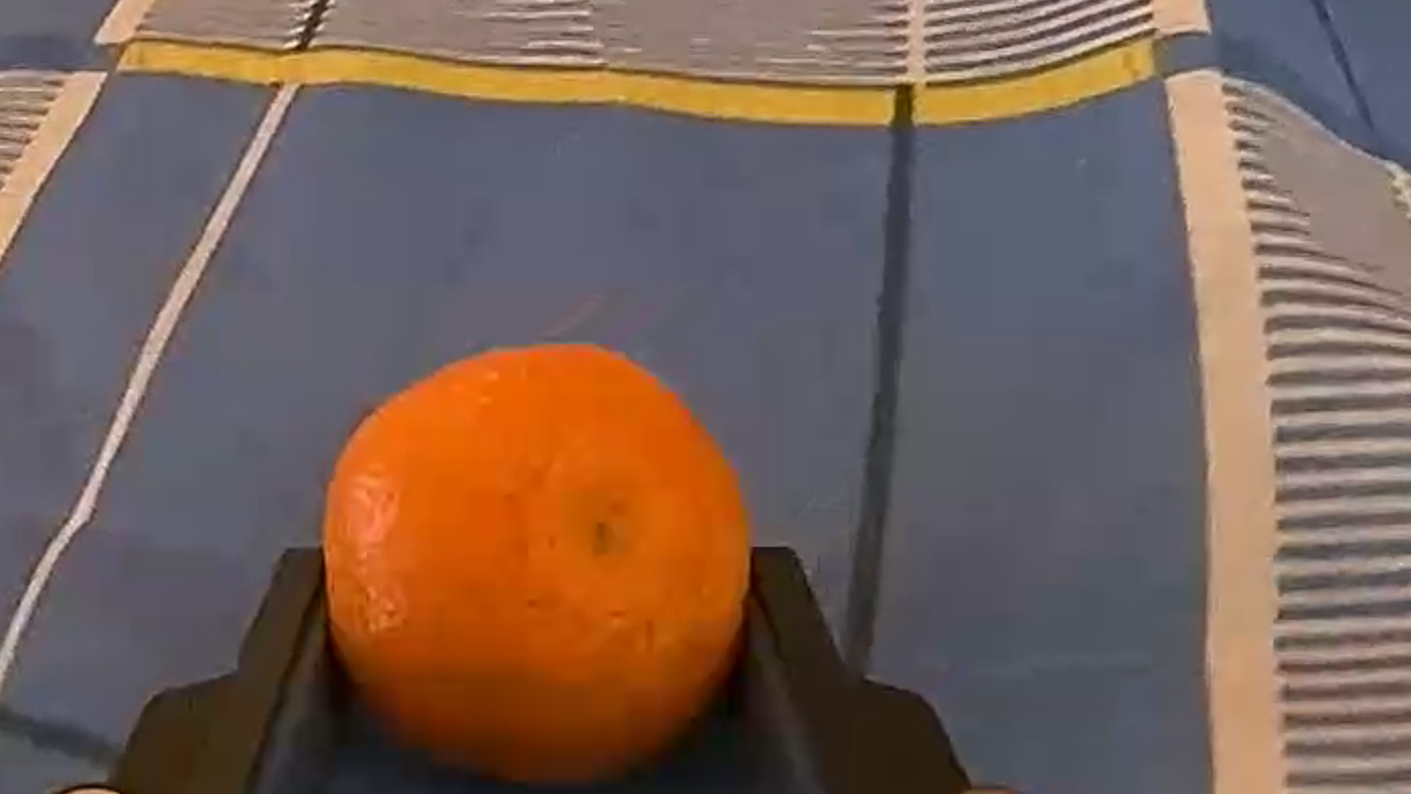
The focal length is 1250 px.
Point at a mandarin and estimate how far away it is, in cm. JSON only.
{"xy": [543, 562], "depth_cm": 10.2}
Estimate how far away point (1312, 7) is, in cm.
17.1
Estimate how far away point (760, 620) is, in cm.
10.6
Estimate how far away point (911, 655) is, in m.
0.119
